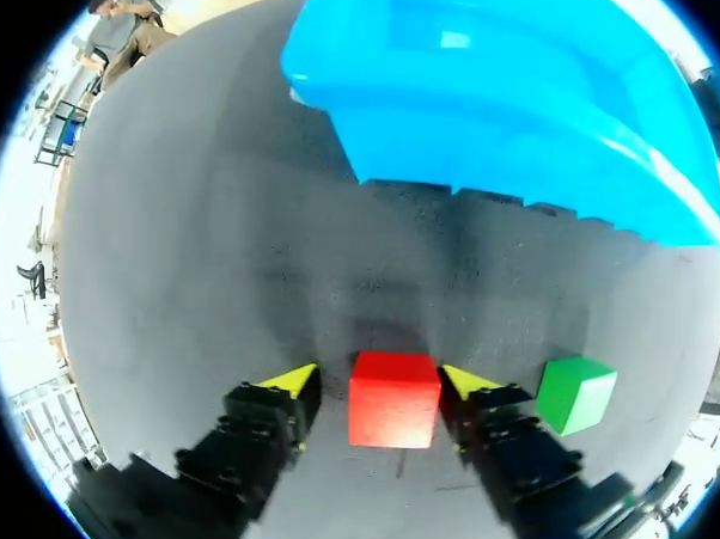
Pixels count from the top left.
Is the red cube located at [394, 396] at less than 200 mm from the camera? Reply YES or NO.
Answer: YES
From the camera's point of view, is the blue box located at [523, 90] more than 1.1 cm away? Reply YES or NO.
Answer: YES
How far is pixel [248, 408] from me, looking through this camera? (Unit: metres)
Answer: The estimated depth of pixel [248, 408] from the camera is 0.068 m.
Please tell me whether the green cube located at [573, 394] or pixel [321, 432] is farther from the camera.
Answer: From the camera's viewpoint, the farther of the green cube located at [573, 394] and pixel [321, 432] is pixel [321, 432].
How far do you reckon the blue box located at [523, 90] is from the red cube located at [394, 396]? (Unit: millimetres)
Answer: distance from the blue box located at [523, 90] to the red cube located at [394, 396] is roughly 84 mm
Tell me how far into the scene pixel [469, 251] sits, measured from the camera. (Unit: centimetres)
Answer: From where the picture was taken, pixel [469, 251] is about 9.4 cm away.
